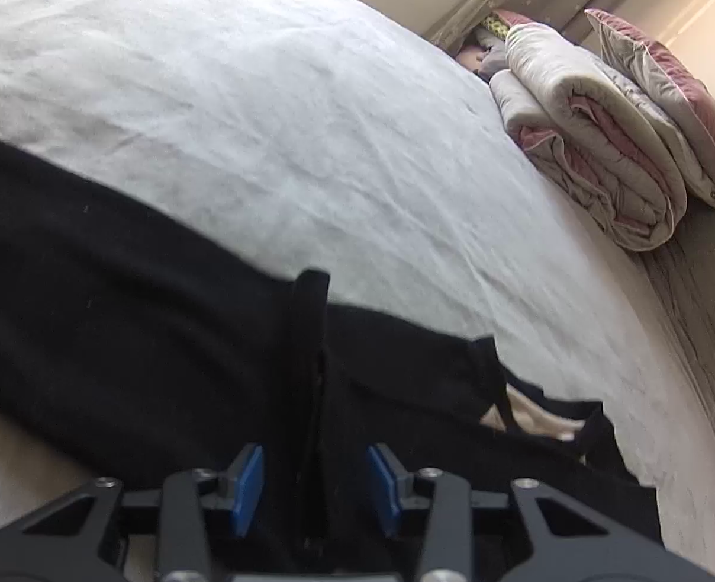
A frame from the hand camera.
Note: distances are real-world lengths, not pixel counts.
What's the length of the vector from the spot at pixel column 388, row 245 to the spot at pixel column 287, row 327? Round it. Say it as you would aloud. thirteen centimetres
is the spot at pixel column 287, row 327 more distant from the lens than the spot at pixel column 264, row 512
(yes/no) yes
How far away does the spot at pixel column 116, row 316 sit from the point where this was shot? Round it. Say it as you would aloud. sixteen centimetres
The spot at pixel column 363, row 65 closer than the spot at pixel column 530, row 75? (yes/no) yes
Of the spot at pixel column 388, row 245 and the spot at pixel column 6, row 571, which is a longer way from the camera? the spot at pixel column 388, row 245
Kindly provide the distance between the spot at pixel column 363, row 65 and the spot at pixel column 6, row 571. Round it. Say it as you would aloud. sixty-eight centimetres
